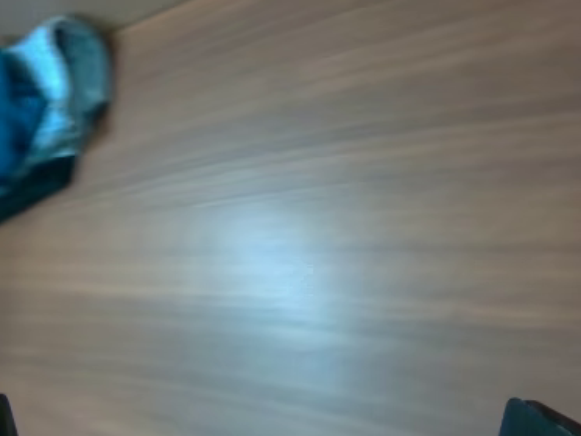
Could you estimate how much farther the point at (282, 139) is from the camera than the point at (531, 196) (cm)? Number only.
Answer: 13.8
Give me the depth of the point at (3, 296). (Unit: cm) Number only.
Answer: 71.1
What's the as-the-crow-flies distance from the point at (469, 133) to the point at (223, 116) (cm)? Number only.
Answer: 26.6
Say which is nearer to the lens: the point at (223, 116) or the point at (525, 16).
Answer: point at (525, 16)
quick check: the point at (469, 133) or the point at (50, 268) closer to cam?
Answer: point at (469, 133)
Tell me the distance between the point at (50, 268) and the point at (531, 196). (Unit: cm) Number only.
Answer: 58.3
